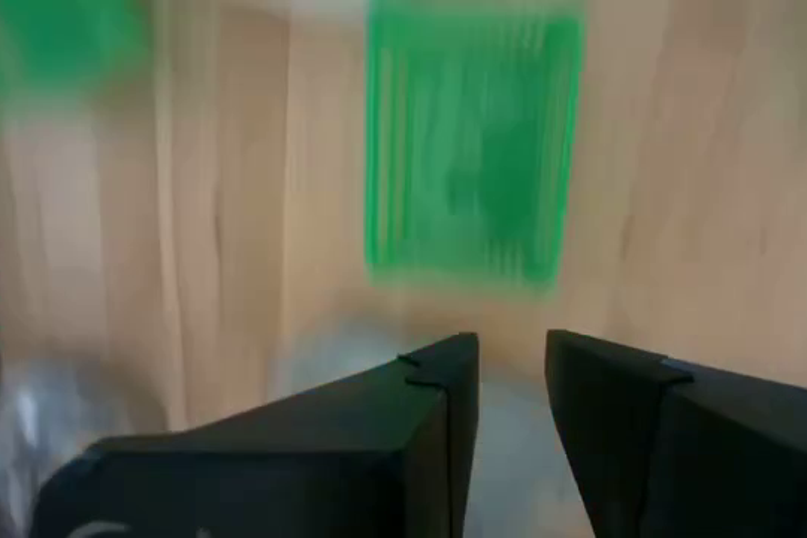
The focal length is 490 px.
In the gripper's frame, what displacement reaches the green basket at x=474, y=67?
left 0.4cm, then up 7.2cm, then forward 21.1cm
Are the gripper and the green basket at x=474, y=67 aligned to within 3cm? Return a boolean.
false
